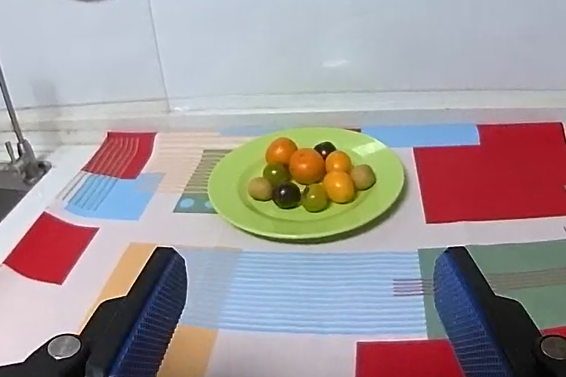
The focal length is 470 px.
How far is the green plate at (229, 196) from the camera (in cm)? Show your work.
Physical span ≈ 21.8 cm
Opposite edges: (208, 184), (403, 184)
Apparent span = 403 - 208 = 195 px
Distance = focal length × physical span / apparent span = 470 × 21.8 / 195 = 52.5 cm
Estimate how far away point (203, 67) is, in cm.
62.1
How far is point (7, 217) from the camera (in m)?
0.508
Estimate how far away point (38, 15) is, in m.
0.604
